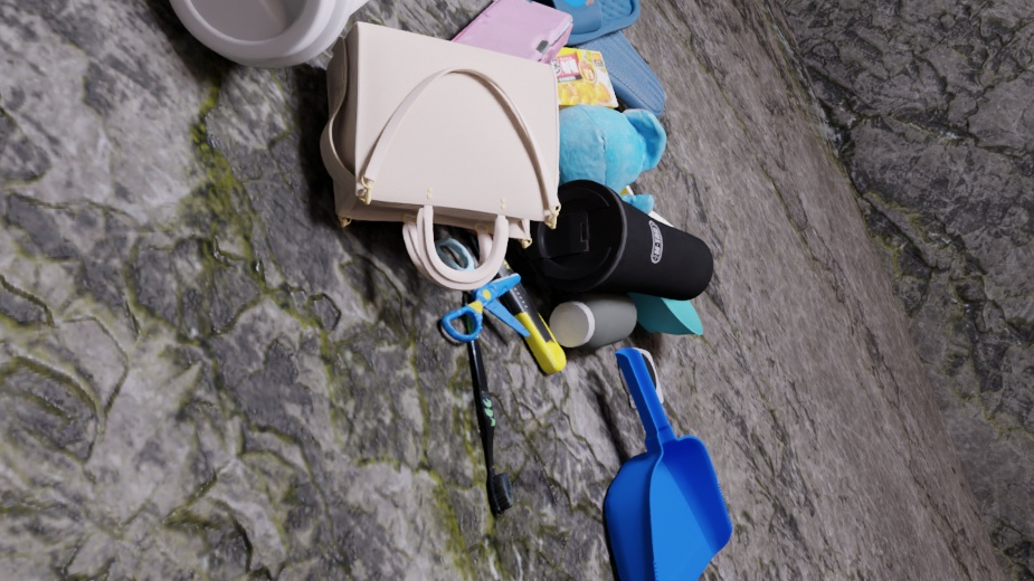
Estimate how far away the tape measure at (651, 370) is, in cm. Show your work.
Edges: (630, 346), (663, 403)
Real size across the line of sight ≈ 7.2 cm
Size in pixels = √((663 - 630)² + (403 - 346)²) = 66 px
Focal length ≈ 1030 px
Depth = focal length · real size / size in pixels = 1030 · 7.2 / 66 = 112.4 cm
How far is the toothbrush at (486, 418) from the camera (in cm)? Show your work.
Edges: (476, 340), (503, 513)
Real size across the line of sight ≈ 14.5 cm
Size in pixels = √((503 - 476)² + (513 - 340)²) = 175 px
Depth = focal length · real size / size in pixels = 1030 · 14.5 / 175 = 85.3 cm
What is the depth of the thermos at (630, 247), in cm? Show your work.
Edges: (558, 192), (712, 277)
Real size across the line of sight ≈ 17.6 cm
Size in pixels = √((712 - 558)² + (277 - 192)²) = 176 px
Depth = focal length · real size / size in pixels = 1030 · 17.6 / 176 = 103.0 cm
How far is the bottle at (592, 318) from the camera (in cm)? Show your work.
Edges: (548, 321), (637, 321)
Real size across the line of sight ≈ 8.9 cm
Size in pixels = 637 - 548 = 89 px
Depth = focal length · real size / size in pixels = 1030 · 8.9 / 89 = 103.0 cm
